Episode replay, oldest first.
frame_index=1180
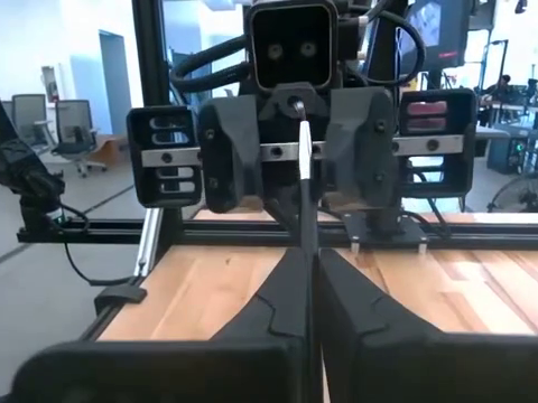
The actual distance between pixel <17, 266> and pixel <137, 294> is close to 2.43 m.
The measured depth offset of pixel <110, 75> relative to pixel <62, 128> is 0.76 m.
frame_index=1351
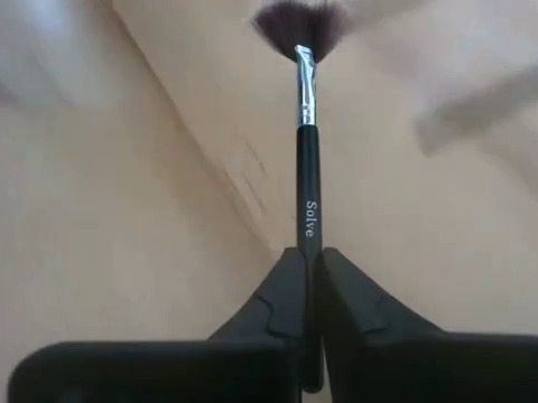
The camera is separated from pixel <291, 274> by 0.09 m.
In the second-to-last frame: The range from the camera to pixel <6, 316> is 1.85 m.
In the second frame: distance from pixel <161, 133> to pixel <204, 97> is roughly 0.03 m
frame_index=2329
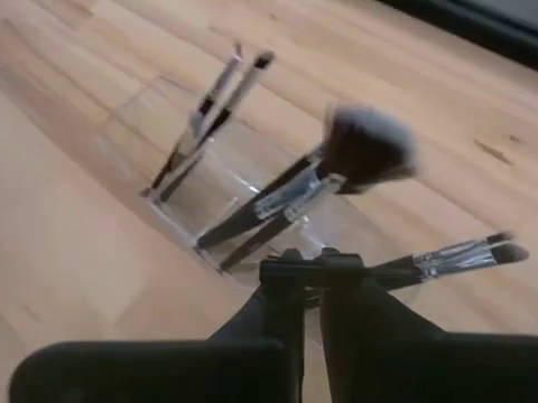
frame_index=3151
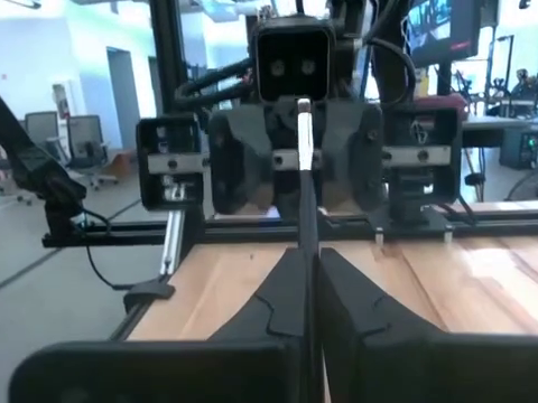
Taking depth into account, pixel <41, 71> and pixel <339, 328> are 5.42 m apart.
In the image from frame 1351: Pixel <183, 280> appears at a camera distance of 0.15 m.
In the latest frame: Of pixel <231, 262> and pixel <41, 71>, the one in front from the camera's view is pixel <231, 262>.
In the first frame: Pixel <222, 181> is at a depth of 0.19 m.
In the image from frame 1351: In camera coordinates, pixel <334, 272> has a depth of 0.09 m.
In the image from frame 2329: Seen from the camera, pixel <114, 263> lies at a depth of 0.26 m.
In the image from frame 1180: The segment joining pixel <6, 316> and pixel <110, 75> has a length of 3.89 m.
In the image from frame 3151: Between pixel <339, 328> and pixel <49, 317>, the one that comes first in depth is pixel <339, 328>.
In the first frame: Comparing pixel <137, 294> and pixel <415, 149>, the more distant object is pixel <137, 294>.
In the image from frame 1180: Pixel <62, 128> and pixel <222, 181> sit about 4.66 m from each other.
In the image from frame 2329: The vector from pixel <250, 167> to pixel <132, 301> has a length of 0.13 m.
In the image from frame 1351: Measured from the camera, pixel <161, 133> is 0.20 m away.
